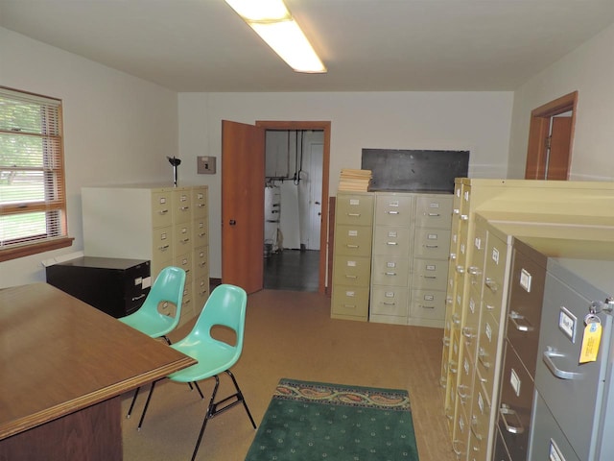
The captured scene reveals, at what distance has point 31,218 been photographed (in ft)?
11.1

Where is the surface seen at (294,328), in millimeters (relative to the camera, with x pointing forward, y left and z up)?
(4309, 133, -1008)

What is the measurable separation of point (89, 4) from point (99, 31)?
20.8 inches

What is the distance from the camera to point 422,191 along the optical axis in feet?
16.2

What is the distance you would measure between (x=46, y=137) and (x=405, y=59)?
3072 mm

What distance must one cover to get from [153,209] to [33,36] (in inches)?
63.0

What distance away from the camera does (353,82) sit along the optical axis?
180 inches

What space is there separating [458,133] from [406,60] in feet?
5.68

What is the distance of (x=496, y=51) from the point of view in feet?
10.9

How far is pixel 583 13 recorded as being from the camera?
8.23 feet

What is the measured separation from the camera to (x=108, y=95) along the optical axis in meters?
4.18

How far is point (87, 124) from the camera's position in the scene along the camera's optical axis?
3902mm

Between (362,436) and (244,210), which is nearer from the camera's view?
(362,436)

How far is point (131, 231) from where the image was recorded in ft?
12.7

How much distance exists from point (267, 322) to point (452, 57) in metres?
3.08

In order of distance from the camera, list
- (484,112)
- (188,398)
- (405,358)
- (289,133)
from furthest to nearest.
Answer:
1. (289,133)
2. (484,112)
3. (405,358)
4. (188,398)

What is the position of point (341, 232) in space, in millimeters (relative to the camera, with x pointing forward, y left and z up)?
(4539, -368, -26)

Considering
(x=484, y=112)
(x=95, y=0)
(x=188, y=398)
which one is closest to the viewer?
(x=95, y=0)

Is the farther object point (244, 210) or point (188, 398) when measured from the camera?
point (244, 210)

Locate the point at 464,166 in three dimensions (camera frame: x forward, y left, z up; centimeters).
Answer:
(507, -190, 77)

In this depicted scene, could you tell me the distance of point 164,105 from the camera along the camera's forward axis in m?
5.21

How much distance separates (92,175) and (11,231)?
99 centimetres

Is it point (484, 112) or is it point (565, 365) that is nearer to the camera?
point (565, 365)
